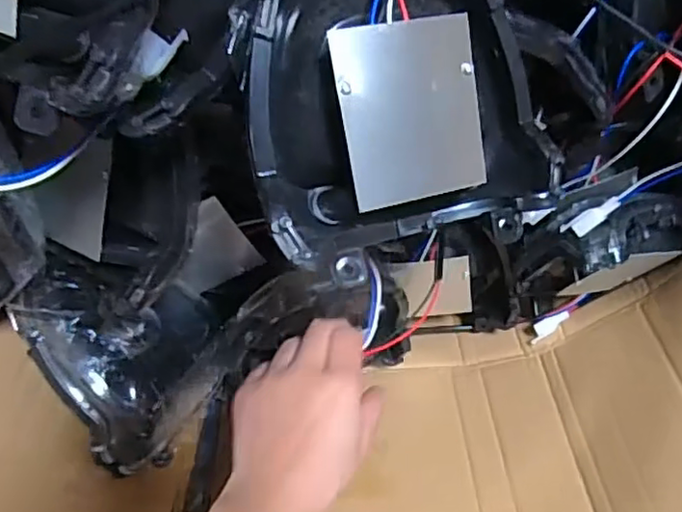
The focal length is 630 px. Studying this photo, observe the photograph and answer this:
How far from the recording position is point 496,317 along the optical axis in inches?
20.35

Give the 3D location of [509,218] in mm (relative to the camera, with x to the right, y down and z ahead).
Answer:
(79, -17, 294)

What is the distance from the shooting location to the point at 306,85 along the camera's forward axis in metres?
0.28

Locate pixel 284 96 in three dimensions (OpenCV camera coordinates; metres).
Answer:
(-0.023, -0.066, 0.277)

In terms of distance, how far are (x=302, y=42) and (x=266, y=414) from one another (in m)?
0.18

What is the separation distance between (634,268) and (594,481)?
16.0cm

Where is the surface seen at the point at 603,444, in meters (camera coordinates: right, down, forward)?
(0.185, 0.132, 0.424)

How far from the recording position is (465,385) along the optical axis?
50.2cm

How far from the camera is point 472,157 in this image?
28.1 centimetres

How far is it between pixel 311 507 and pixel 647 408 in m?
0.25

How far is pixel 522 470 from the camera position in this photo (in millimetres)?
435

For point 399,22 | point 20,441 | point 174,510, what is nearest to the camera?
point 399,22

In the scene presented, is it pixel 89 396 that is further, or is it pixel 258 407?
pixel 89 396

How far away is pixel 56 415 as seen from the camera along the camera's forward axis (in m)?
0.39

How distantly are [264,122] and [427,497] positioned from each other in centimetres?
29.4

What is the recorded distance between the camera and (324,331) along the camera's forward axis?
1.198 feet

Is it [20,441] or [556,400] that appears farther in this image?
[556,400]

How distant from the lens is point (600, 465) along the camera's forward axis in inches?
16.32

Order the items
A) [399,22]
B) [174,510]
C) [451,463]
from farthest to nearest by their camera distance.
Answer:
[451,463]
[174,510]
[399,22]

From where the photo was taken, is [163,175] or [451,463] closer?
[163,175]

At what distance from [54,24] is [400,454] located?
0.35m

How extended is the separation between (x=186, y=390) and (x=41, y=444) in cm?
8.5

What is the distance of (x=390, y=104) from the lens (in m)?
0.27
